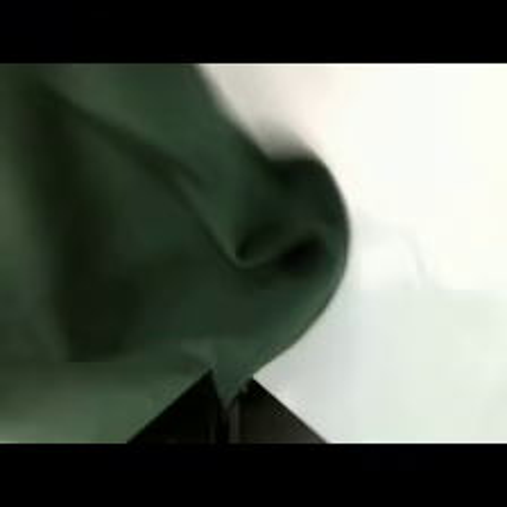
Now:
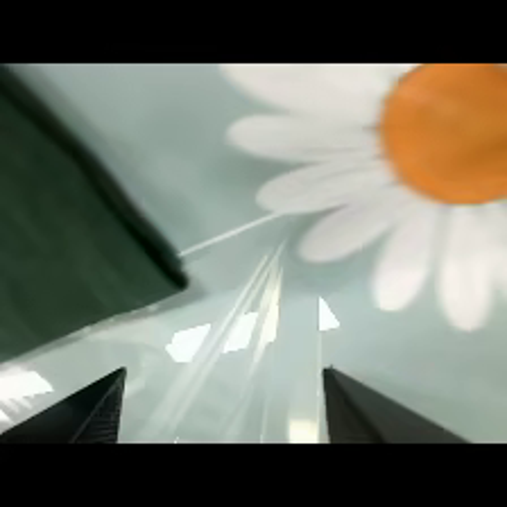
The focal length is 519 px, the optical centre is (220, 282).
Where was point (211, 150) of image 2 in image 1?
out of view
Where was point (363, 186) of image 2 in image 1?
out of view
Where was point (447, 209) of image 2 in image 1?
out of view
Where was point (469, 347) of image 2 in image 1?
out of view
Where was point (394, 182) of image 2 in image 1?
out of view
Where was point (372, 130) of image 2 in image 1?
out of view
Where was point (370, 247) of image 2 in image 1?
out of view
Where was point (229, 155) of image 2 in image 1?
out of view
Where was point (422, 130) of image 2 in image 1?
out of view
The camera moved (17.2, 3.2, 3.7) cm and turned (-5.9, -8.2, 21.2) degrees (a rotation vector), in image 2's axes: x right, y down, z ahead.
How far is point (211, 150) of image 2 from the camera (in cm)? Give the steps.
Same point in image 1: out of view, so can't triangulate
Depth ≈ 16.7 cm
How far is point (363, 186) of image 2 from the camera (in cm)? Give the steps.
Same point in image 1: out of view, so can't triangulate
Depth ≈ 15.2 cm
